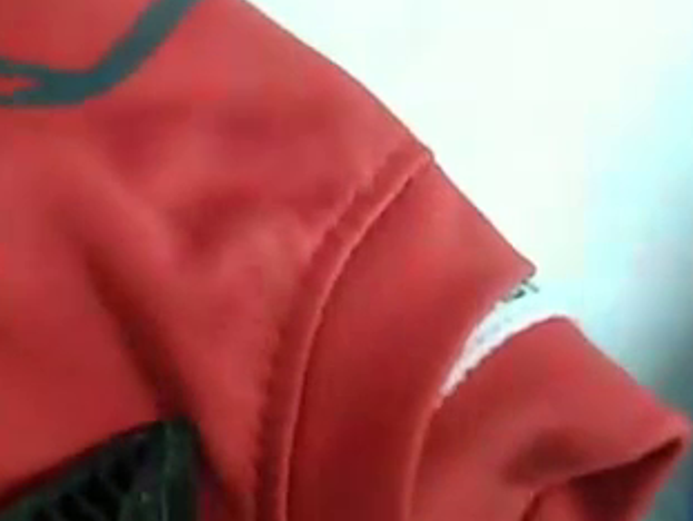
Point 83,479 — depth? About 112 millimeters from the camera.
Checking: how far is point 667,225 from point 1,497? That's roughly 99 millimeters.
Point 288,346 — depth? Around 128 millimeters.
Point 288,346 from point 83,479, distance? Just about 31 millimeters.
